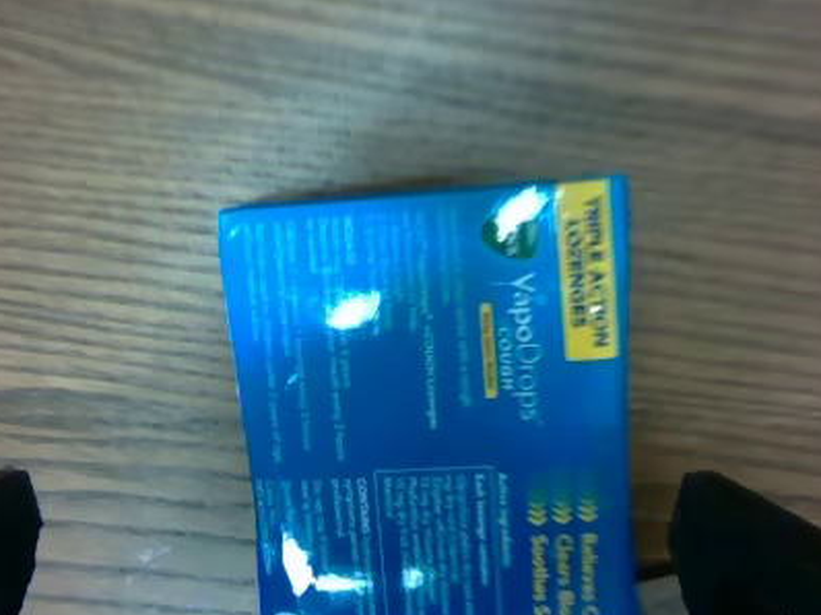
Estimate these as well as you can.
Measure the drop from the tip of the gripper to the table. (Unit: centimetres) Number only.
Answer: 7.1
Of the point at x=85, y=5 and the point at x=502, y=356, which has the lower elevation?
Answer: point at x=85, y=5
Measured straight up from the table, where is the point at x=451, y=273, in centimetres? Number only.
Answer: 2.9
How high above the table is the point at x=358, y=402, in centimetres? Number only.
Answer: 3.0
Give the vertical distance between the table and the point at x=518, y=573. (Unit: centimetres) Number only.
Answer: 3.0
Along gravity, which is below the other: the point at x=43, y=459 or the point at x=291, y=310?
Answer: point at x=43, y=459
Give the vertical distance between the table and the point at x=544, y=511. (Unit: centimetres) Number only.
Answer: 3.1
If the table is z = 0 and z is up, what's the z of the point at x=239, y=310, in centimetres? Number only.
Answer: 2.8
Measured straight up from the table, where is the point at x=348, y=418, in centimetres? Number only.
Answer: 3.0
